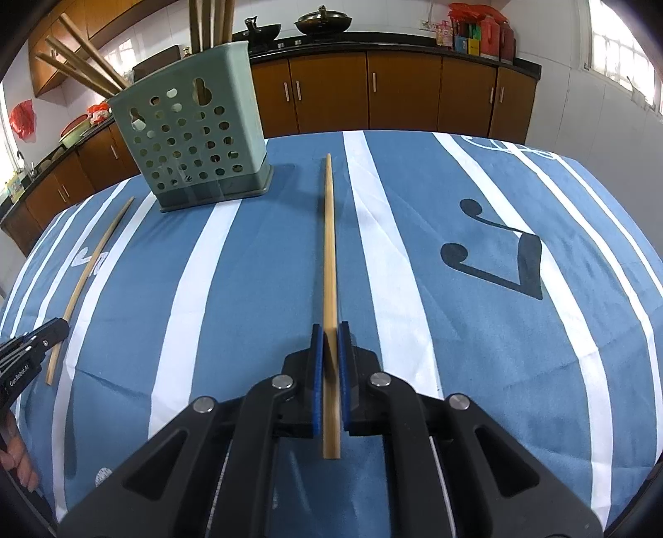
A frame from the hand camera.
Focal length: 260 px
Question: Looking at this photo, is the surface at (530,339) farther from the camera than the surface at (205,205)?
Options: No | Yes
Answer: No

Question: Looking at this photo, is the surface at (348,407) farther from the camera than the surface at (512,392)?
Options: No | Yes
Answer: No

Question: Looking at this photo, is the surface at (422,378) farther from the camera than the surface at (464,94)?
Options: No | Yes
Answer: No

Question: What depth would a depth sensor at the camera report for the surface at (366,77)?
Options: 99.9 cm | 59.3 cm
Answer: 99.9 cm

